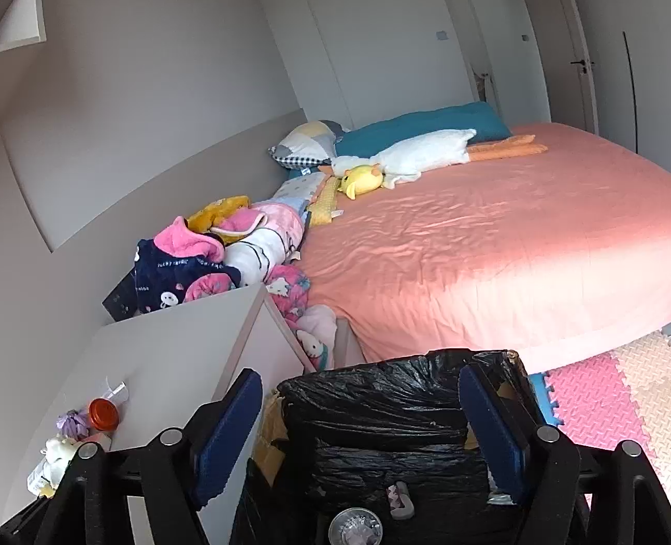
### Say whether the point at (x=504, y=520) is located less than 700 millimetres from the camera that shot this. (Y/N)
Y

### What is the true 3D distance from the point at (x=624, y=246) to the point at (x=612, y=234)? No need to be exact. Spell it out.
fifty-three millimetres

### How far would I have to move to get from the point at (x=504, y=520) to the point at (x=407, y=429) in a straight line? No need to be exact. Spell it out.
two hundred six millimetres

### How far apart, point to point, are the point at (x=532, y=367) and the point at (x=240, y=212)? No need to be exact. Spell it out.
one thousand fifty-five millimetres

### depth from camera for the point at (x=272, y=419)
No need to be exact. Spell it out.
three hundred eighty-three millimetres

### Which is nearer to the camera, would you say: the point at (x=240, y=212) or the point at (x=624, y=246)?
the point at (x=624, y=246)

